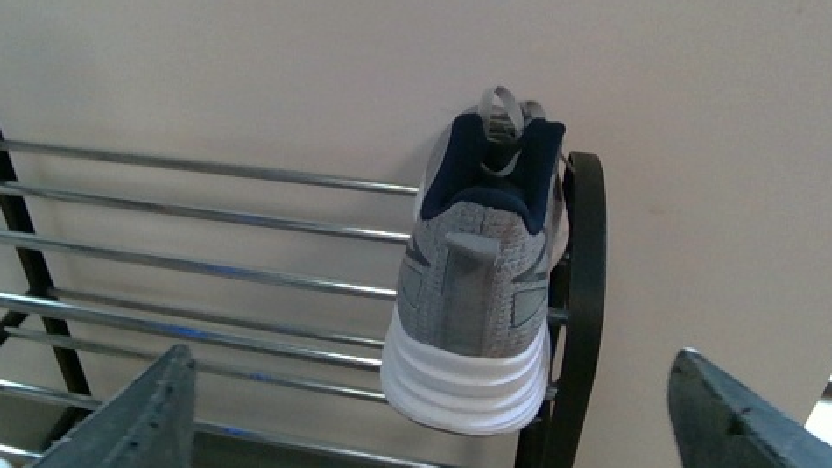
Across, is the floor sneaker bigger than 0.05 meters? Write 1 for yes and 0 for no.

1

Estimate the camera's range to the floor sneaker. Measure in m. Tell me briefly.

Maybe 0.304 meters.

